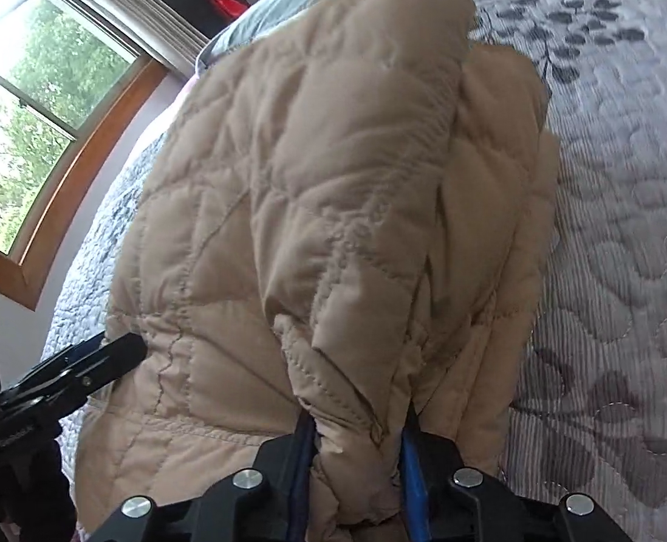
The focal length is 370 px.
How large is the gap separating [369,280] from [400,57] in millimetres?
78

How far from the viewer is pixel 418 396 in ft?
0.365

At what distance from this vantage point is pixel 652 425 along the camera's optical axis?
84 millimetres

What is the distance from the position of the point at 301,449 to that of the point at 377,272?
0.051m

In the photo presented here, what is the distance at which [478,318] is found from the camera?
0.123 meters

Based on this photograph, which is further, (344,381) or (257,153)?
(257,153)

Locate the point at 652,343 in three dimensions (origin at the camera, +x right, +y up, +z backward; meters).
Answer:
(0.115, -0.022, -0.096)

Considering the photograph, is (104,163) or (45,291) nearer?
(45,291)

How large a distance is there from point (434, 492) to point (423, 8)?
157 mm

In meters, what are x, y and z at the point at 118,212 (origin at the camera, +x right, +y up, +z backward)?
(-0.407, 0.120, -0.621)

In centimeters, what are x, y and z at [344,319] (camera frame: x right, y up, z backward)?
(0.3, -1.3, -9.7)

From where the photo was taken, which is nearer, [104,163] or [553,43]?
[553,43]

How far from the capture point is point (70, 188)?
1.338m

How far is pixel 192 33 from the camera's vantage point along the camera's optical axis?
1.732m

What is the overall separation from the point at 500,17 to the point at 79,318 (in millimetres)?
680

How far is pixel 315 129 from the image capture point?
0.402 ft

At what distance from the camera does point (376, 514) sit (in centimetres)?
9.0

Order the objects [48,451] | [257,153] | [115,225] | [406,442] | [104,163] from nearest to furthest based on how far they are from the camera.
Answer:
[406,442] → [257,153] → [48,451] → [115,225] → [104,163]

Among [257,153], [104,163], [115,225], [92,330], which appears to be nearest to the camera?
[257,153]

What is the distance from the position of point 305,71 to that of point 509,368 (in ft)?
0.468

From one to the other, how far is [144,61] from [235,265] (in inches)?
89.59

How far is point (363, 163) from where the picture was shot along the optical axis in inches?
4.27

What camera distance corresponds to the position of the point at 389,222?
10.3 centimetres
